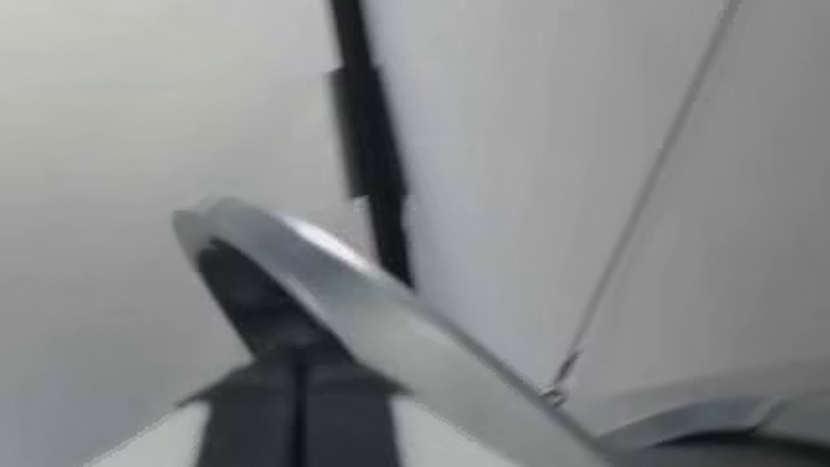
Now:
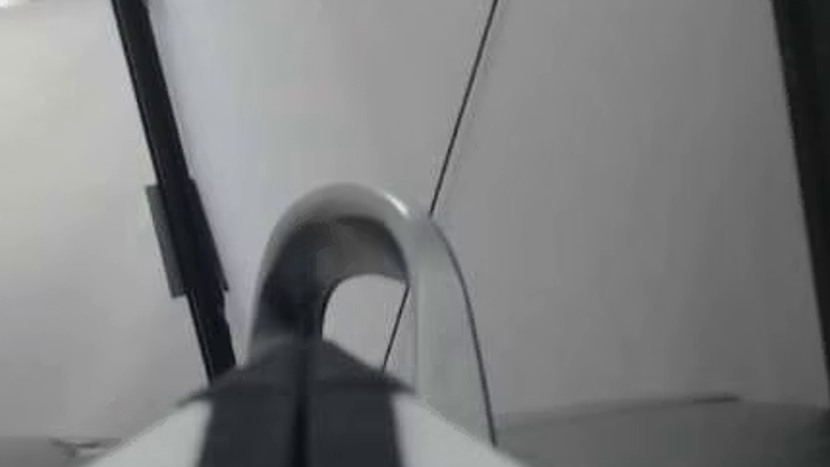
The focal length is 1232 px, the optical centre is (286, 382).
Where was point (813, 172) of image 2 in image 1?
out of view
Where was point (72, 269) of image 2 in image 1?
[239, 163]
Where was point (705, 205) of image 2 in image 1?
out of view
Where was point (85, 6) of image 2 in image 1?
out of view
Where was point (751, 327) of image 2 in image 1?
out of view
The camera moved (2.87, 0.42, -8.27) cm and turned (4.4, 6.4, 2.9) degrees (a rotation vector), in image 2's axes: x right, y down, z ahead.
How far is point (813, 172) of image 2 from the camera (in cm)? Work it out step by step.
In image 1: out of view, so can't triangulate
Depth ≈ 36.6 cm
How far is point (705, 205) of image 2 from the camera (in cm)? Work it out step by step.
In image 1: out of view, so can't triangulate
Depth ≈ 44.3 cm
